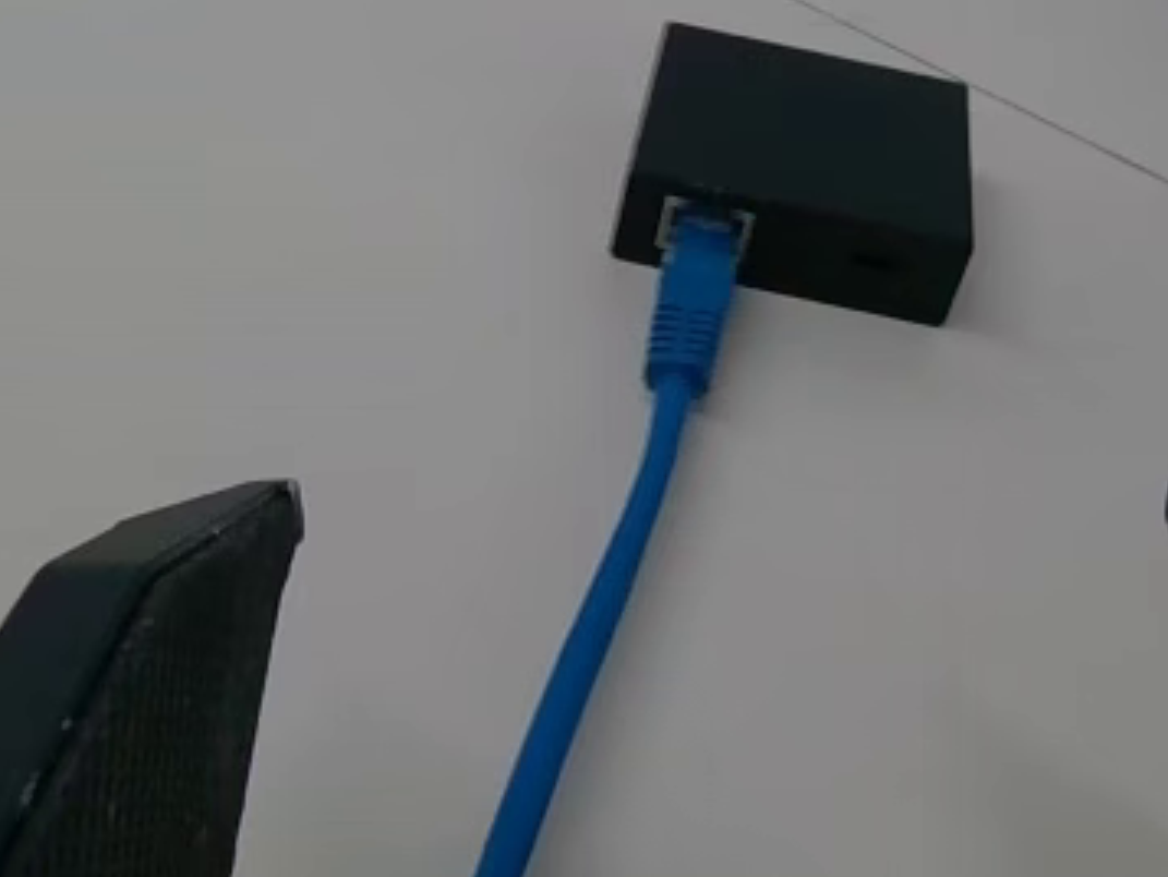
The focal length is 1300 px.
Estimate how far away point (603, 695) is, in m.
0.15
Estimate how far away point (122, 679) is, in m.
0.07
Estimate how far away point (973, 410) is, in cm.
20.3
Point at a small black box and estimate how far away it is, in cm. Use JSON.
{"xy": [832, 155], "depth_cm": 21.3}
